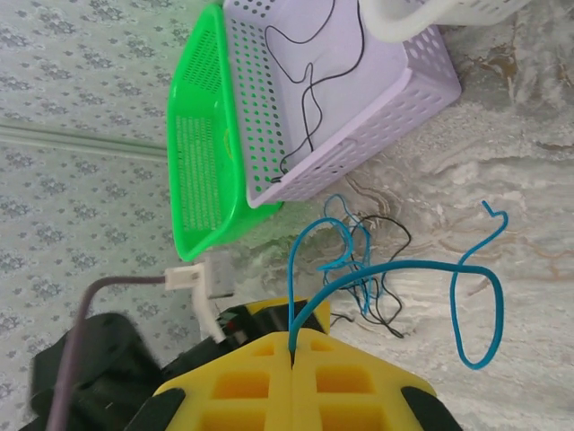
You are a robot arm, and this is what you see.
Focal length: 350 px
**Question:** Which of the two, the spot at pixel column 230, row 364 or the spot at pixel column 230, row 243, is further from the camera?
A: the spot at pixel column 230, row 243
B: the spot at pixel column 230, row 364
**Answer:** A: the spot at pixel column 230, row 243

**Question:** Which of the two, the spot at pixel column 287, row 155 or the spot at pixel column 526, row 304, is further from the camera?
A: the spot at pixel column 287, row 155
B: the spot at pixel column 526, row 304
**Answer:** A: the spot at pixel column 287, row 155

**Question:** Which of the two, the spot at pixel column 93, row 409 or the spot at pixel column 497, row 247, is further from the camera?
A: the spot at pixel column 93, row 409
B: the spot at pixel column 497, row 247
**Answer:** B: the spot at pixel column 497, row 247

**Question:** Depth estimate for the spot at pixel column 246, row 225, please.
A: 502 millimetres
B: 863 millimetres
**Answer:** A: 502 millimetres

